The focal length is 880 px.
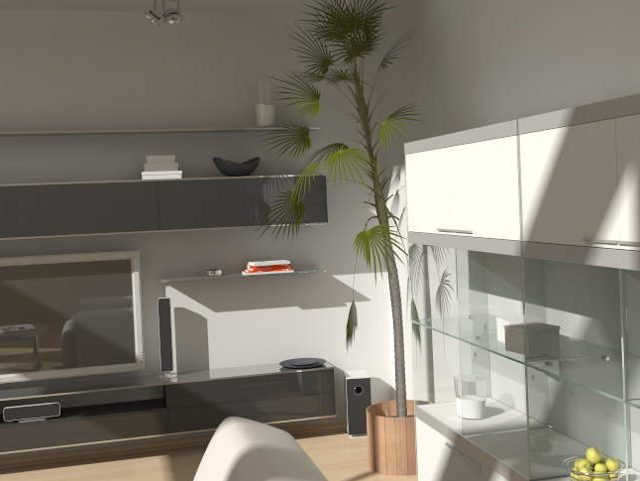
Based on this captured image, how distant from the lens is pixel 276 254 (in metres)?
5.69

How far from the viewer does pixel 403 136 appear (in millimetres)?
5390

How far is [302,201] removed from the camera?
5408 mm

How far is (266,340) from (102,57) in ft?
6.68

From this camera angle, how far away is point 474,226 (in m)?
3.40

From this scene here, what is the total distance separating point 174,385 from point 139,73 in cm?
190

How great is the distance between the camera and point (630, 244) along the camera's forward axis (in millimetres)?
2343

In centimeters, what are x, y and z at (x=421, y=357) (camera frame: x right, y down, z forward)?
(49, 56, 422)

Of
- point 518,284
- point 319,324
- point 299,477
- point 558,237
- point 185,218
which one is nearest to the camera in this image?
point 299,477

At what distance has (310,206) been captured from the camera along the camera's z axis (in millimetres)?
5422

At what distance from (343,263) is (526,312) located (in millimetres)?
2839

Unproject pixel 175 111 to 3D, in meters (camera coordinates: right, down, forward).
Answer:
(-0.90, -0.80, 5.51)

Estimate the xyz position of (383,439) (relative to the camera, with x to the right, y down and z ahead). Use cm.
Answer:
(35, 108, 479)

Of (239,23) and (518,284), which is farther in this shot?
(239,23)

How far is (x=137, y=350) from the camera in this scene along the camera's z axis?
5422 mm

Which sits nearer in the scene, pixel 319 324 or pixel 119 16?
pixel 119 16

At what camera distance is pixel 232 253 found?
5624mm

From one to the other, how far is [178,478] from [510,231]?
2.71 meters

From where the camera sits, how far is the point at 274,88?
564 cm

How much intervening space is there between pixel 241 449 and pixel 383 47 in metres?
3.80

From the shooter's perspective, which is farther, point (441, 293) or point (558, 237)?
point (441, 293)

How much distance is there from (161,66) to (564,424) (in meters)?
3.49

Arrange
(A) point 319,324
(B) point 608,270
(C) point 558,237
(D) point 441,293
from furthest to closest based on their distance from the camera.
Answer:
(A) point 319,324
(D) point 441,293
(B) point 608,270
(C) point 558,237
